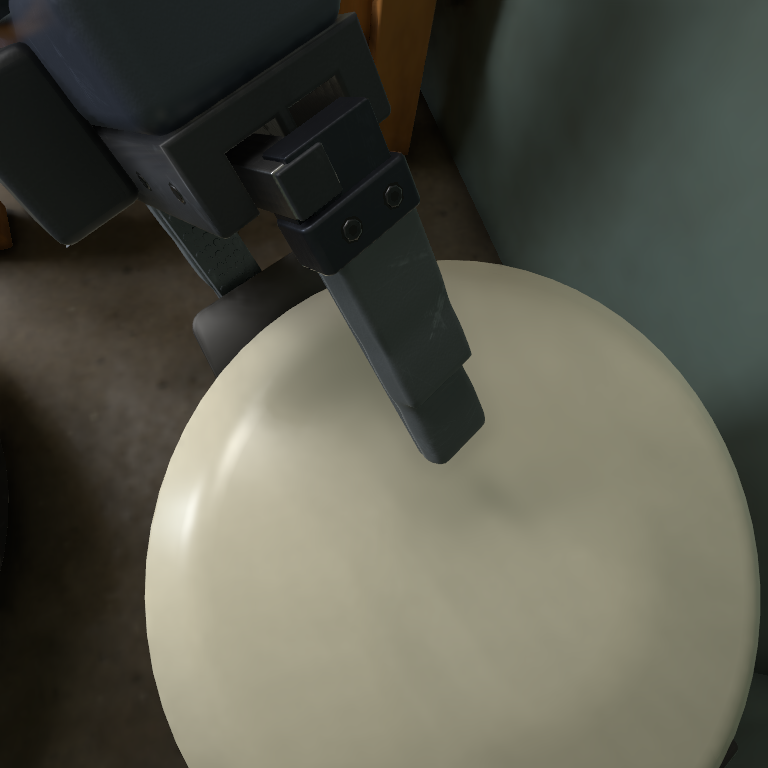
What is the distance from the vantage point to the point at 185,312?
64.9cm

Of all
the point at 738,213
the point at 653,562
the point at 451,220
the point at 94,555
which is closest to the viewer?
the point at 653,562

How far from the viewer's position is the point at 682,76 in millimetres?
376

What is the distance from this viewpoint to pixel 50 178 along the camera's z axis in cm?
12.1

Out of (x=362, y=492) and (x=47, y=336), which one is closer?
(x=362, y=492)

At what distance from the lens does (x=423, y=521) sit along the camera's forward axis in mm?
190

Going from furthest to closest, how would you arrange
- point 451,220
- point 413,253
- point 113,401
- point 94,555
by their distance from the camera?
point 451,220 > point 113,401 > point 94,555 > point 413,253

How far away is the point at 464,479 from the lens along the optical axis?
0.195 metres

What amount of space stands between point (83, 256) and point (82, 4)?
660 millimetres

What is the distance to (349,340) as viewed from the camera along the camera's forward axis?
0.212 metres

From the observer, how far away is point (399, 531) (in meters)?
0.188

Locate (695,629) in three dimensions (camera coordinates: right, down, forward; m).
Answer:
(0.114, 0.090, 0.208)

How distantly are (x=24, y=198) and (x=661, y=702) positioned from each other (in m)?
0.243

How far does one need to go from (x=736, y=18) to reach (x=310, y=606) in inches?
15.42

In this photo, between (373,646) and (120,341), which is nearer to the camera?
(373,646)

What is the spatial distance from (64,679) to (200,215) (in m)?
0.575

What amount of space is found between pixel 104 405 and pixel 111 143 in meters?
0.546

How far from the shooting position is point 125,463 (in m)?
0.589

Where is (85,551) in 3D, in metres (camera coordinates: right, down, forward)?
(-0.293, 0.164, 0.558)

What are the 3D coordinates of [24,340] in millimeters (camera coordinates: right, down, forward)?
(-393, -48, 622)

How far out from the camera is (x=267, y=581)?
0.185 m

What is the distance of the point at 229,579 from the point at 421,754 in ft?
0.269
